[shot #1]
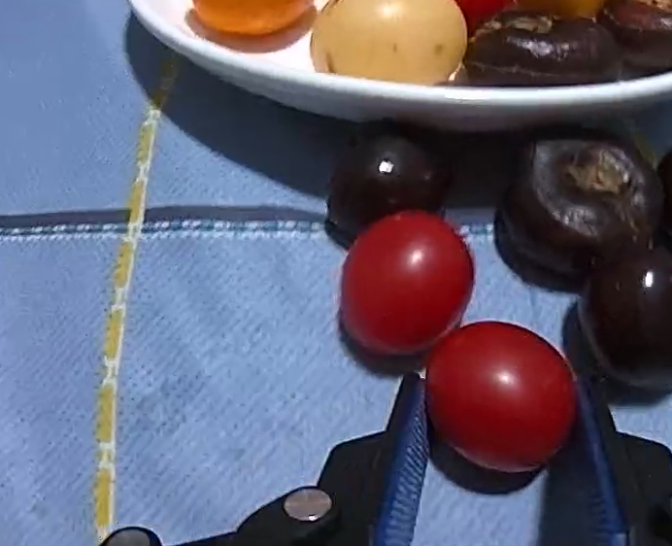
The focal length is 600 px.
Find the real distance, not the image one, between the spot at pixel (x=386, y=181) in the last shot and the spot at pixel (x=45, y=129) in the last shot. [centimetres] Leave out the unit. 13.2
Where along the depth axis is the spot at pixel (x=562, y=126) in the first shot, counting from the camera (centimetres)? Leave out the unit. 14.2
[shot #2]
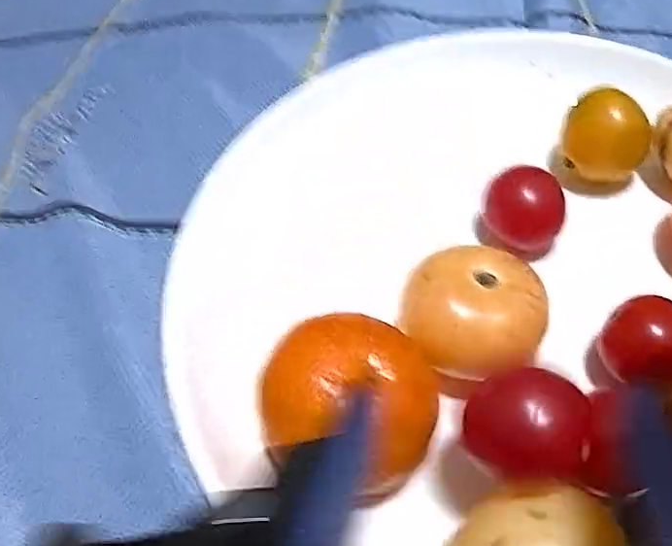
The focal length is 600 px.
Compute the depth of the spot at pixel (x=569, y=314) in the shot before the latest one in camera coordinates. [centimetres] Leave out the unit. 13.9
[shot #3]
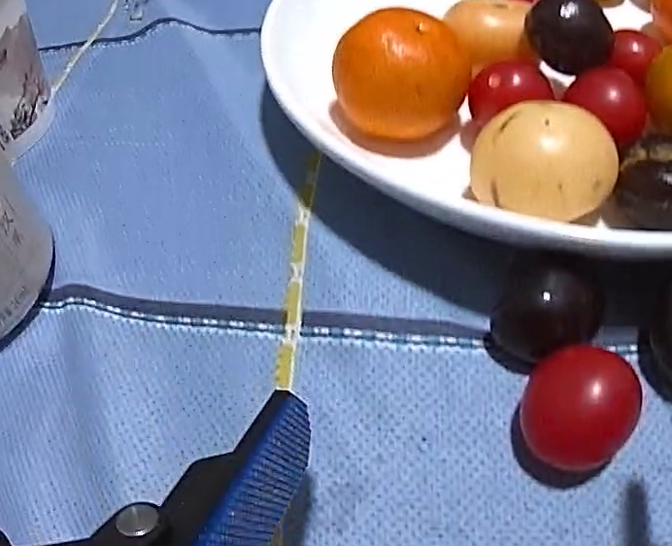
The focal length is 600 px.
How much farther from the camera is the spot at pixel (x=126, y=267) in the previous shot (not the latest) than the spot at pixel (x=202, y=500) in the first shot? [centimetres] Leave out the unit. 10.2
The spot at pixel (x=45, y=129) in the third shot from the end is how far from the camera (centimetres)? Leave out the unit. 19.3
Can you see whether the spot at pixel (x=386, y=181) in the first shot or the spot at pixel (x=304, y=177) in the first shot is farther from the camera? spot at pixel (x=304, y=177) in the first shot
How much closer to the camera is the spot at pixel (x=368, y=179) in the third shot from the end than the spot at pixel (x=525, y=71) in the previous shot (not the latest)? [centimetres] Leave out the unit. 10.4
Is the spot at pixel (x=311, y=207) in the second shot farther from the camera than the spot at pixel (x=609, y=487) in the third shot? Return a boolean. true
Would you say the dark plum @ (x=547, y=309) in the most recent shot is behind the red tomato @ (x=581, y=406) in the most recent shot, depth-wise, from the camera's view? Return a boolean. true
